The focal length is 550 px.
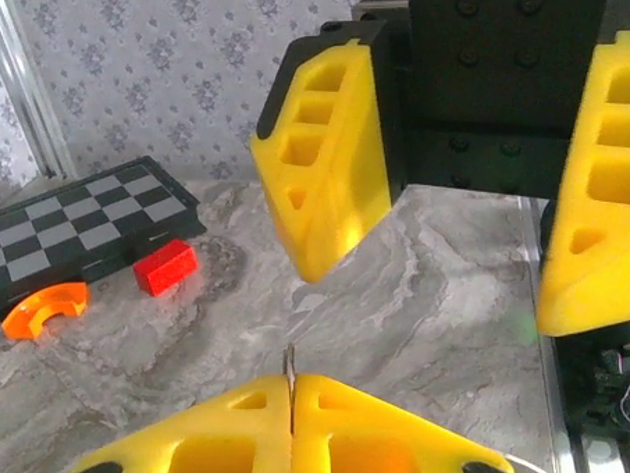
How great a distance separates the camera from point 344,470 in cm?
7.4

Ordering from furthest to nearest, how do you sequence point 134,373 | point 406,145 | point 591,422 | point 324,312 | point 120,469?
point 324,312
point 134,373
point 591,422
point 406,145
point 120,469

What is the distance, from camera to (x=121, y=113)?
83.3 centimetres

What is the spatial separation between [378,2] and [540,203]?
52.1 cm

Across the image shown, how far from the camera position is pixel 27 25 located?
0.779 metres

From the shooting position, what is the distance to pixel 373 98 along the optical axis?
154 millimetres

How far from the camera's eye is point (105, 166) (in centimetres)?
89.9

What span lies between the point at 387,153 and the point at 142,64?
0.702m

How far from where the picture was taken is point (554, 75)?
5.95 inches

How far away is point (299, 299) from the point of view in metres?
0.541

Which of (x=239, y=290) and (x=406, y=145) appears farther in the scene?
(x=239, y=290)

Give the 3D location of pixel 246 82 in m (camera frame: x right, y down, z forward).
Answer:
(-0.097, -0.217, 0.756)

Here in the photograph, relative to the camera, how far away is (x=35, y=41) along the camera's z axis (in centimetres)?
79.2

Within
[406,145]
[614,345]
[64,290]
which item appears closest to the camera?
[406,145]

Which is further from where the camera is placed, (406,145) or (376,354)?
(376,354)

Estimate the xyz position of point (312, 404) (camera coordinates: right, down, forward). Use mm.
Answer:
(-1, 24, 80)

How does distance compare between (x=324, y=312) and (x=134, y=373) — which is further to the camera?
(x=324, y=312)

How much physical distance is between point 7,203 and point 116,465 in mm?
886

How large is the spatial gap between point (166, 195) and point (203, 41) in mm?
235

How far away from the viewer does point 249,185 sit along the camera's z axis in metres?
0.743

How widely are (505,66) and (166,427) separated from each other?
13.2 centimetres

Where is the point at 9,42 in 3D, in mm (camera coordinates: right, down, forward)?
(-466, -295, 783)

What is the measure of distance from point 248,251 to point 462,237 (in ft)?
0.771
